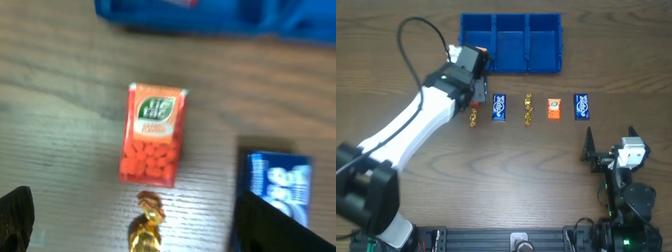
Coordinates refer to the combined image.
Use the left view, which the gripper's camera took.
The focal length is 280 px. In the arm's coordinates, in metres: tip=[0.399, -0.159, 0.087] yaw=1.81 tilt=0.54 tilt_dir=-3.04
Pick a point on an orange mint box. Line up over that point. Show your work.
Orange mint box: at (152, 135)
Spot straight below the gripper: (126, 169)
Offset right in the image ≈ 0.017 m
Offset up in the image ≈ 0.022 m
Image right, in the arm's axes = (cos(yaw), sin(yaw)) = (cos(1.81), sin(1.81)) = (-0.237, 0.972)
Image up, in the arm's axes = (-sin(yaw), cos(yaw)) = (-0.972, -0.237)
Move = offset right × image right + offset up × image up = 0.017 × (-0.237, 0.972) + 0.022 × (-0.972, -0.237) = (-0.025, 0.011) m
Goal = tip + move = (0.399, -0.159) + (-0.025, 0.011) = (0.374, -0.148) m
Distance to move = √((-0.025)² + 0.011²) = 0.027 m
Lined up before moving (within 0.02 m)? 0.027 ≥ 0.02, so no
